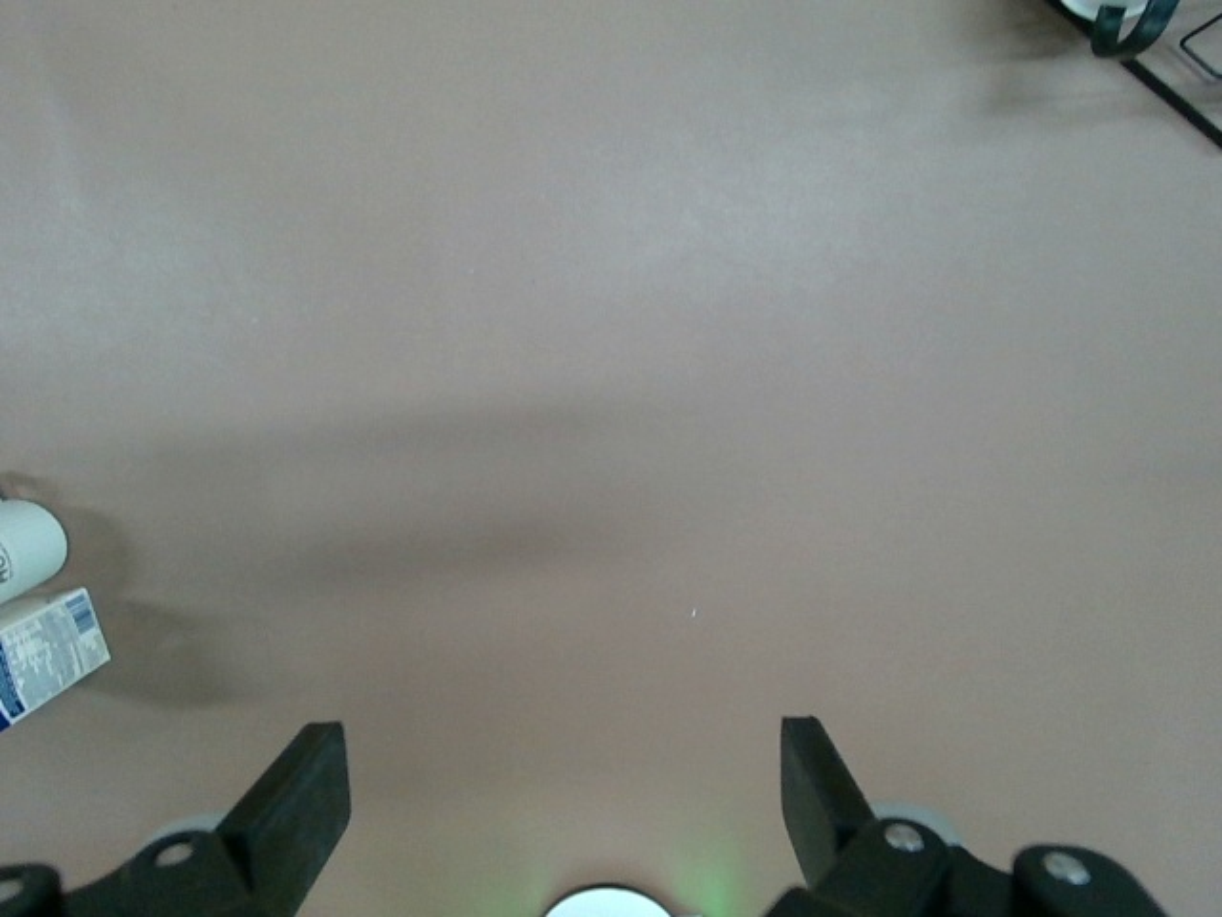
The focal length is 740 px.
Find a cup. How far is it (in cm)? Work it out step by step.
Location: (25, 545)
Opposite edges: (34, 503), (34, 589)
Span in pixels = 589 − 503 = 86 px
True span ≈ 7.3 cm
Distance from the camera = focal length × true span ÷ span in pixels = 740 × 7.3 ÷ 86 = 62.8 cm
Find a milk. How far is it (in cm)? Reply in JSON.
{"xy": [48, 660], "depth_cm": 60.9}
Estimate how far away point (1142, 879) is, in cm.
70.4
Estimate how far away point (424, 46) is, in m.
0.555
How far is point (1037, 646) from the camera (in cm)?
65.3
